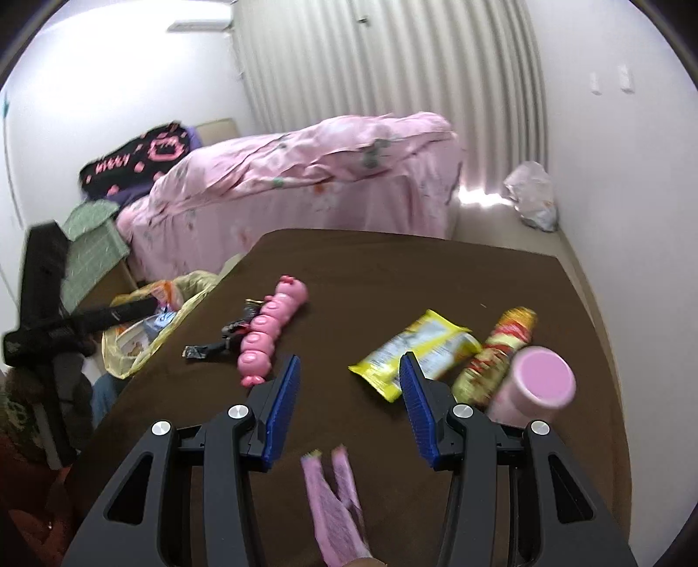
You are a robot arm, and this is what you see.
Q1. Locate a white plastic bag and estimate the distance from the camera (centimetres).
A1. x=532, y=196, 134.2 centimetres

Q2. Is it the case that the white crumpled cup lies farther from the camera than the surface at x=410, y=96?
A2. The camera can't see the white crumpled cup from here.

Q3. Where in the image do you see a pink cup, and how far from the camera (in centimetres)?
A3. x=536, y=384, 13.8 centimetres

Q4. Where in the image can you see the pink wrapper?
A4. x=336, y=501

